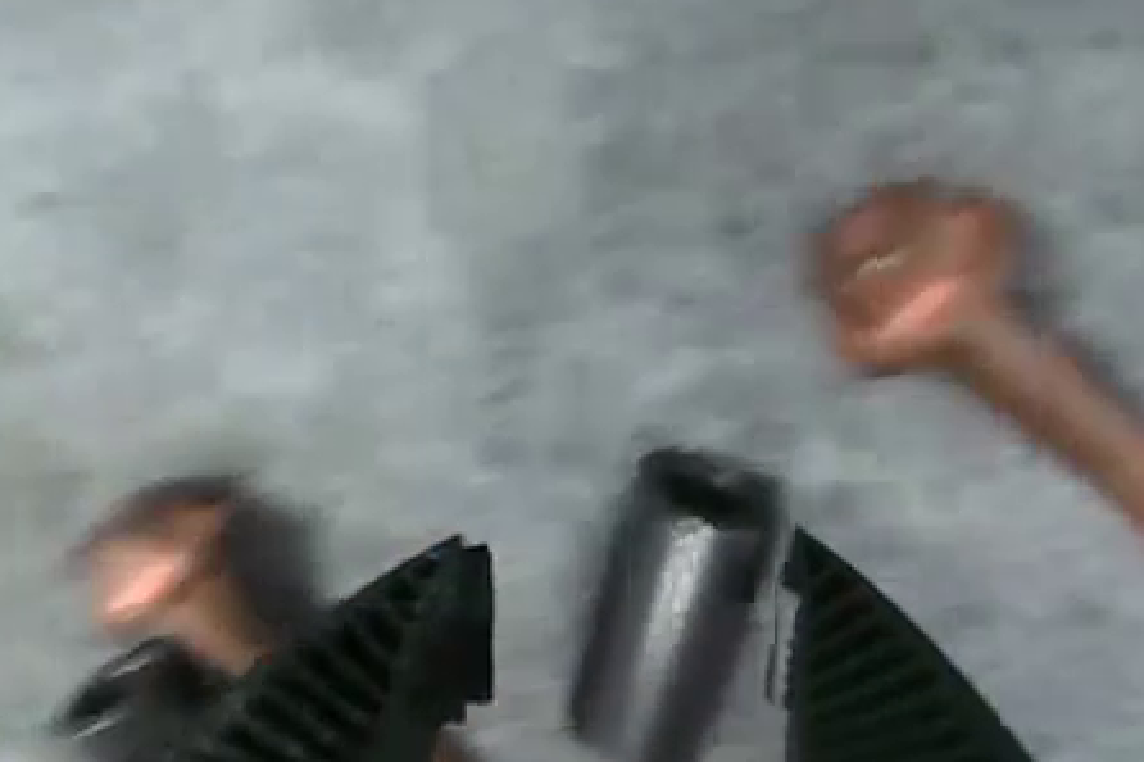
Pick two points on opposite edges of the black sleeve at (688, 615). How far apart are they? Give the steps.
True size ≈ 1.7 cm
Edge pixels: (598, 582), (745, 636)
Size in pixels = √((745 - 598)² + (636 - 582)²) = 157 px
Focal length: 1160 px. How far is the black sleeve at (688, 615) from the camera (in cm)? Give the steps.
Distance = focal length · true size / size in pixels = 1160 · 1.7 / 157 = 12.6 cm
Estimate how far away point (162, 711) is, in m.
0.14
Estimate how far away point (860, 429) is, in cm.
12.4
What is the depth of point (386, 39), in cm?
10.7
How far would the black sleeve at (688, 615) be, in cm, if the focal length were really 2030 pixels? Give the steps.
Distance = focal length · true size / size in pixels = 2030 · 1.7 / 157 = 22.0 cm
